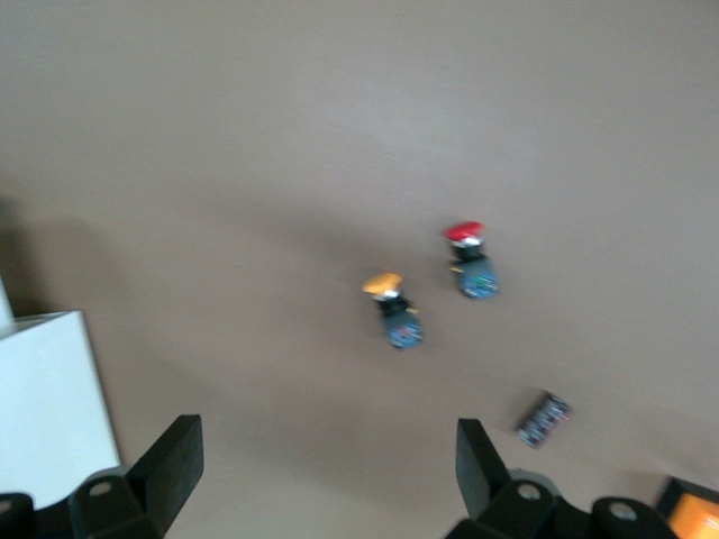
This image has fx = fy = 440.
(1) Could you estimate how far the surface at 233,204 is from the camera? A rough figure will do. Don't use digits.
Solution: four hundred eighty-seven millimetres
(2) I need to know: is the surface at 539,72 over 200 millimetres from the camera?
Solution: yes
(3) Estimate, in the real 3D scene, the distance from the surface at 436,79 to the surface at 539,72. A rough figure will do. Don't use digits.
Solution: one hundred three millimetres
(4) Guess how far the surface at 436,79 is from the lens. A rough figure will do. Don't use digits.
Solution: four hundred forty-three millimetres
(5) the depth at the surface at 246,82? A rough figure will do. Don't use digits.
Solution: four hundred fifty-eight millimetres
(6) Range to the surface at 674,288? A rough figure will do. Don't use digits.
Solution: four hundred sixty-nine millimetres
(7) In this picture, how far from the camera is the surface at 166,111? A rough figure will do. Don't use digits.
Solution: four hundred seventy millimetres
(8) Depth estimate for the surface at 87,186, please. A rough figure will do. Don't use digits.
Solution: four hundred ninety-five millimetres
